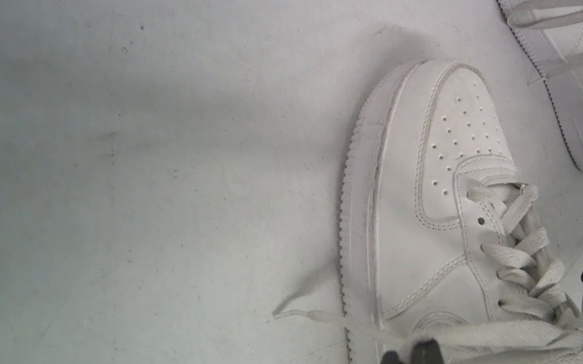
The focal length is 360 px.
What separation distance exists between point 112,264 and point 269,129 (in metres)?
0.08

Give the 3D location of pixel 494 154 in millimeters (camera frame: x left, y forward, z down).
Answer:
(-110, 174, -14)

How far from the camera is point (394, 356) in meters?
0.08

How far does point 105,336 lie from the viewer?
6.47 inches

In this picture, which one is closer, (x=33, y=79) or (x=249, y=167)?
(x=33, y=79)

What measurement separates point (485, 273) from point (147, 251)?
0.15m

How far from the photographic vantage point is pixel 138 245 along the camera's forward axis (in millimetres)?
169

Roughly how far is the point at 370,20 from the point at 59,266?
0.19 m

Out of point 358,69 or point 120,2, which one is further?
point 358,69

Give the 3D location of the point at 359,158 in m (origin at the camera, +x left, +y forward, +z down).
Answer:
(-0.038, 0.192, -0.012)

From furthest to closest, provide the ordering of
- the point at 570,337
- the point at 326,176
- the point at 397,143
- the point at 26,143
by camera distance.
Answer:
the point at 326,176 → the point at 397,143 → the point at 26,143 → the point at 570,337

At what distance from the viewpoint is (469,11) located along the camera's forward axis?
263mm

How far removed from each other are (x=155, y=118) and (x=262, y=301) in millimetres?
92

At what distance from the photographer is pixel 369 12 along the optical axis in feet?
0.73

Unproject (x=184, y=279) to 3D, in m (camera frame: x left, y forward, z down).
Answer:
(0.043, 0.175, 0.039)

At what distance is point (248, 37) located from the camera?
0.626ft

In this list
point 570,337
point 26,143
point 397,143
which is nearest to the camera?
point 570,337

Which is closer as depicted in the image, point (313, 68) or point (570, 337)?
point (570, 337)

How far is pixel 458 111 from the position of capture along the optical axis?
0.587 ft

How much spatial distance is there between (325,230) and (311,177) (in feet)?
0.09

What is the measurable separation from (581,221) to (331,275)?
30.5 centimetres

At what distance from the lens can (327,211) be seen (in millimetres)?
203

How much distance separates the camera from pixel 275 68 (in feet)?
0.64
